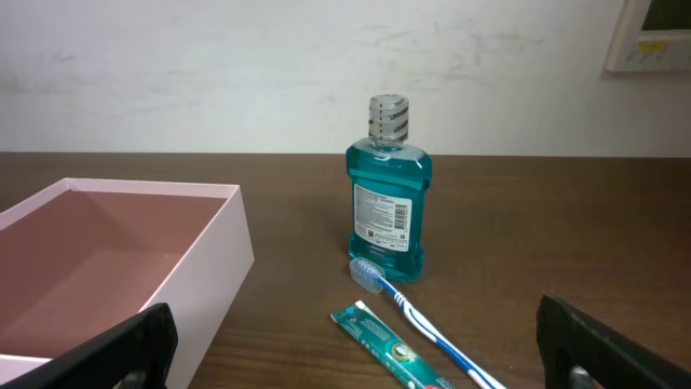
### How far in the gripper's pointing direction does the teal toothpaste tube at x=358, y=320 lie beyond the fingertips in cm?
Something like 15.2 cm.

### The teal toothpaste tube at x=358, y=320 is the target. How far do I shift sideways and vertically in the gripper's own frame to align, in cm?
Shift 1.3 cm right and 14.8 cm down.

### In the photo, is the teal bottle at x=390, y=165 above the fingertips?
Yes.

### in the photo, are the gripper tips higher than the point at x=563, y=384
Yes.

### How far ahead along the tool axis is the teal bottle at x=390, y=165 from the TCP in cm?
20.1 cm from the fingertips.

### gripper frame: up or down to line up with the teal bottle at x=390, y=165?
It's down in the gripper's frame.

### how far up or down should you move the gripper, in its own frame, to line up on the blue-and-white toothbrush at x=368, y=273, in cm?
The gripper should go 13.4 cm down.

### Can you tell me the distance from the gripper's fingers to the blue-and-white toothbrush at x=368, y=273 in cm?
roughly 23.9 cm

